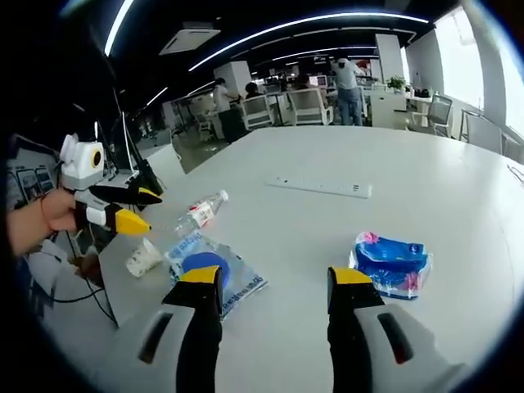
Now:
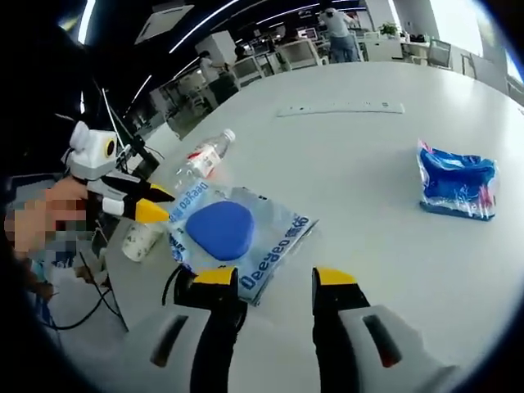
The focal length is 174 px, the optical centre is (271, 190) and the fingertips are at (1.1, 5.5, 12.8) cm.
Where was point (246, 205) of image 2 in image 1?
[226, 260]
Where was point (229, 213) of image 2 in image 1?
[215, 263]
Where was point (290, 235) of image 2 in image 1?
[249, 287]
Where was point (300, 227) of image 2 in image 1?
[256, 283]
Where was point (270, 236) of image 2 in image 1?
[238, 284]
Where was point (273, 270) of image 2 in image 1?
[234, 305]
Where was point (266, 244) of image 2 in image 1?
[234, 289]
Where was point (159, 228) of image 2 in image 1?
[159, 256]
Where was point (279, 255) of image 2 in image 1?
[239, 298]
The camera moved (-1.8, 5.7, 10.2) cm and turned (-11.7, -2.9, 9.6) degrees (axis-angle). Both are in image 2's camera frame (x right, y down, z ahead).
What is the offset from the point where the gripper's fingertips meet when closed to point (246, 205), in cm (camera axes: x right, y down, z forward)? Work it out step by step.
Same point in image 1: (226, 260)
Lens distortion: too large to triangulate
Depth ≈ 21.6 cm
Right of the camera = (x - centre x) × depth / focal length = (246 - 271) × 21.6 / 174 = -3.1 cm
Down from the camera = (y - centre y) × depth / focal length = (205 - 190) × 21.6 / 174 = 1.9 cm
Offset = (right, down, depth) - fingertips = (-3.1, 1.9, 21.6) - (1.1, 5.5, 12.8) = (-4.2, -3.6, 8.8) cm
Between the fingers? no
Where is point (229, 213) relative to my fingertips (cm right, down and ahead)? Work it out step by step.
Same point in image 1: (215, 263)
Lens distortion: too large to triangulate
Depth ≈ 20.7 cm
Right of the camera = (x - centre x) × depth / focal length = (229 - 271) × 20.7 / 174 = -5.0 cm
Down from the camera = (y - centre y) × depth / focal length = (213 - 190) × 20.7 / 174 = 2.7 cm
Offset = (right, down, depth) - fingertips = (-5.0, 2.7, 20.7) - (1.1, 5.5, 12.8) = (-6.1, -2.8, 7.9) cm
Between the fingers? no
